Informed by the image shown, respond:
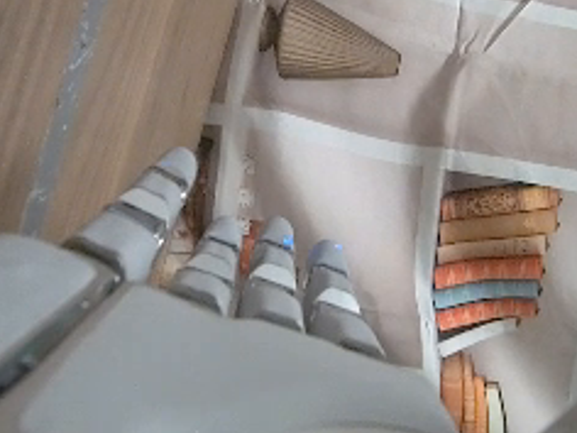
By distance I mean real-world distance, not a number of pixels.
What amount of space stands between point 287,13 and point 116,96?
251 mm

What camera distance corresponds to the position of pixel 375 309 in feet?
1.58

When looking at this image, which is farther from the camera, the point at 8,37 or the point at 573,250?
the point at 573,250

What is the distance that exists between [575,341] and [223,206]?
33.9 centimetres

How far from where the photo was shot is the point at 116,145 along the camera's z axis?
0.30m

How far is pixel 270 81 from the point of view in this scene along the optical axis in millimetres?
490

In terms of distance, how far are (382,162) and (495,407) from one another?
231 millimetres

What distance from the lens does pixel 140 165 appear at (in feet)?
1.15

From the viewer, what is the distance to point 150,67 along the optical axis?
0.32 m

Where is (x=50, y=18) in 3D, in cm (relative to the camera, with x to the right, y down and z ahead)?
(-8.7, -6.8, 20.5)

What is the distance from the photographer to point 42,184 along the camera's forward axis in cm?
23.2

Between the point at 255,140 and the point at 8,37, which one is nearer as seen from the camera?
the point at 8,37

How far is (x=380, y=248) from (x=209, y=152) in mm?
174

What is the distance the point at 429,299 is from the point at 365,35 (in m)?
0.24

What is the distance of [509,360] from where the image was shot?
0.50 metres

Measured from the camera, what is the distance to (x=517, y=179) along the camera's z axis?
48.2 centimetres

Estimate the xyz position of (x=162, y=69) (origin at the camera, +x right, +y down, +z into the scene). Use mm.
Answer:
(-77, -85, 341)

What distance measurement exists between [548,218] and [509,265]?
0.05 metres

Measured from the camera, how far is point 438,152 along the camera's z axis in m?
0.50

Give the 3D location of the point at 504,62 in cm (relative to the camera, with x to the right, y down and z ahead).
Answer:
(20.6, -13.5, 49.7)
